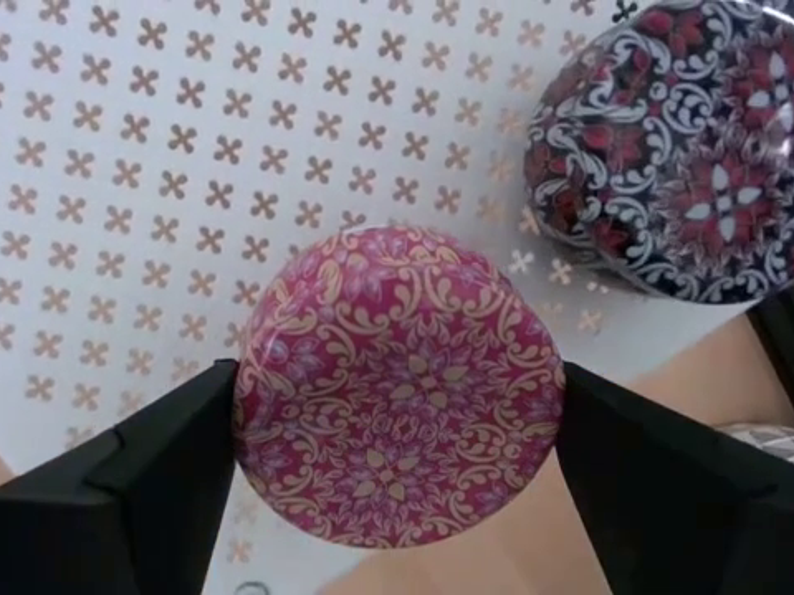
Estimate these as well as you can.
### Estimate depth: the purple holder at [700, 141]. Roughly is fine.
4 inches.

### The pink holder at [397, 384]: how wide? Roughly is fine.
2 inches.

